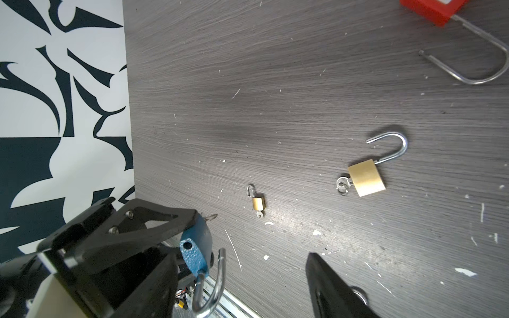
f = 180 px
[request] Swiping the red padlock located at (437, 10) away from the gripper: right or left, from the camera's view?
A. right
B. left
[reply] A
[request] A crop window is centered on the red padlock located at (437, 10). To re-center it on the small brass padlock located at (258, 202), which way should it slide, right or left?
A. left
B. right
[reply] A
